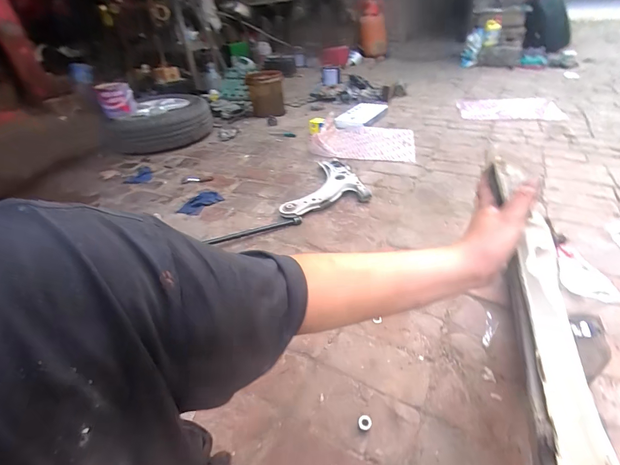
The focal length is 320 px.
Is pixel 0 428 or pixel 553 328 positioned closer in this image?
pixel 0 428

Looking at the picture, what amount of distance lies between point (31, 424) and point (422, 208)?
3.854 feet

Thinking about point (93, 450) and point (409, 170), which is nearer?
point (93, 450)

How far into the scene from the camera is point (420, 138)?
67.47 inches

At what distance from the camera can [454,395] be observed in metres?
0.64

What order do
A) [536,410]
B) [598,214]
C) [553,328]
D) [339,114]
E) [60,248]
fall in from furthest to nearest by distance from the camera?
1. [339,114]
2. [598,214]
3. [553,328]
4. [536,410]
5. [60,248]

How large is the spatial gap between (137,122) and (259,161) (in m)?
0.74

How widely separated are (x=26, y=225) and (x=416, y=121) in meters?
1.98

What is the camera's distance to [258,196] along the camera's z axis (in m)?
1.35

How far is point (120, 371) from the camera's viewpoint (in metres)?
0.20

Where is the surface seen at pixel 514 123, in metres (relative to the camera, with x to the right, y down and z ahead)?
(1.094, -0.587, 1.652)

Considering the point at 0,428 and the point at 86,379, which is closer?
the point at 0,428

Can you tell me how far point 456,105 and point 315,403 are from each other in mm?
2014

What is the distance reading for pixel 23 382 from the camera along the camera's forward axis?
6.49 inches

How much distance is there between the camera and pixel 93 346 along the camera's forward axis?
0.627 ft

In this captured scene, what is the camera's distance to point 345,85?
2.32m

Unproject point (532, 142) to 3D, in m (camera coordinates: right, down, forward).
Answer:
(1.074, -0.436, 1.485)

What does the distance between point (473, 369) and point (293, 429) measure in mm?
397

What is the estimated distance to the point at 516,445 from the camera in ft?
1.87

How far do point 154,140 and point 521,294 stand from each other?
1928 millimetres

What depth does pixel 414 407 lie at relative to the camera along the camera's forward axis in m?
0.63

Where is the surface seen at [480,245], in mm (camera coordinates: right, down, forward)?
(191, 14, 350)

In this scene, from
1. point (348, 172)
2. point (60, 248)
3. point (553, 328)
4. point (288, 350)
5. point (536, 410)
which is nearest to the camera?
point (60, 248)
